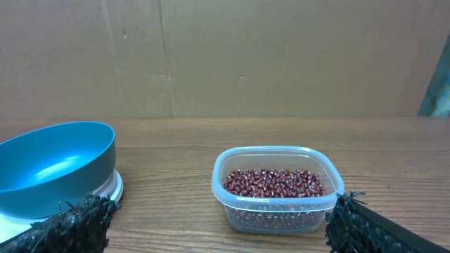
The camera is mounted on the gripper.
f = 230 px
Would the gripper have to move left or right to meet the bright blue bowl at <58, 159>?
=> Left
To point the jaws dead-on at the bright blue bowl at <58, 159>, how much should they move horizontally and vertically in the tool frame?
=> Left by 27.5 cm / down by 13.6 cm
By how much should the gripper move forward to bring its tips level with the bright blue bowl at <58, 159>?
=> ~24.4 cm
